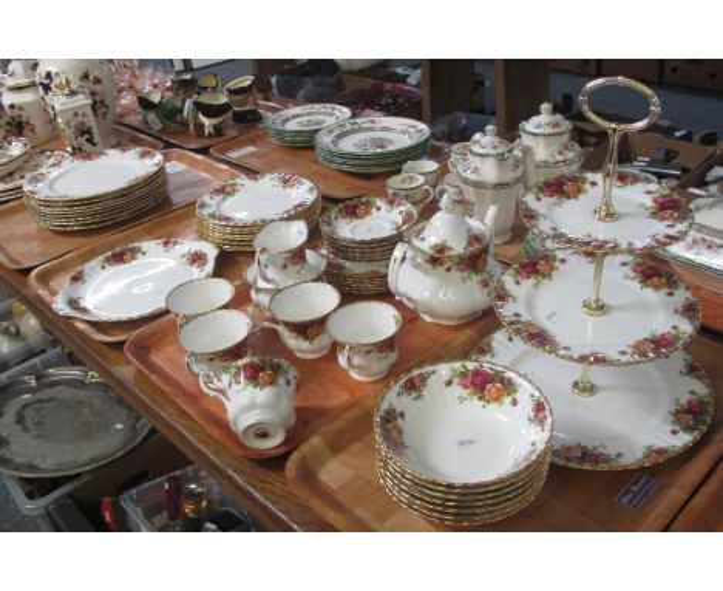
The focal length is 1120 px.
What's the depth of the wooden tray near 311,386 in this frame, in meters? That's 1.34 metres.
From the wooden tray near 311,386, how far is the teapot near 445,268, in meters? I get 0.21 metres.
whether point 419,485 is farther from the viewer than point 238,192 nope
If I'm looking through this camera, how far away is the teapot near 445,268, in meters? Depth: 1.35 metres.
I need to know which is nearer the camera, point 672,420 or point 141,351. Point 672,420 is nearer.
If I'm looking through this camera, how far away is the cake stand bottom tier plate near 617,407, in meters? About 1.25 metres.
